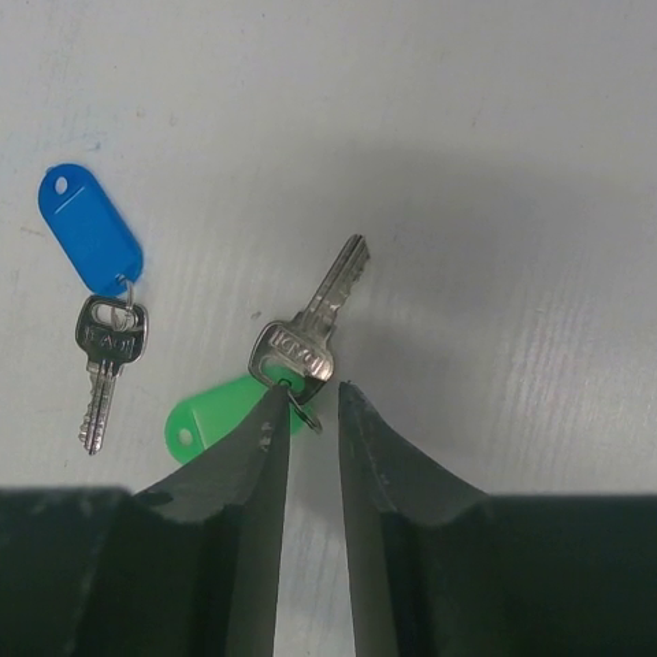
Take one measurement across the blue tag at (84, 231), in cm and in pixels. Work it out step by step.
Physical size ≈ 2.2 cm
Endpoints: (62, 245), (117, 211)
Size in the image = sqrt((117 - 62)^2 + (245 - 211)^2) = 65 px
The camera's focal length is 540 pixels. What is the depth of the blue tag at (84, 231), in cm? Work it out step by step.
Depth = focal length * physical size / size in the image = 540 * 2.2 / 65 = 18.3 cm
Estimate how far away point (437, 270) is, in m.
0.152
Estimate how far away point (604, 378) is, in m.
0.143
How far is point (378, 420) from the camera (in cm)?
11.5
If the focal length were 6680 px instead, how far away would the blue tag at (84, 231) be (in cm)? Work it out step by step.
Depth = focal length * physical size / size in the image = 6680 * 2.2 / 65 = 226.1 cm
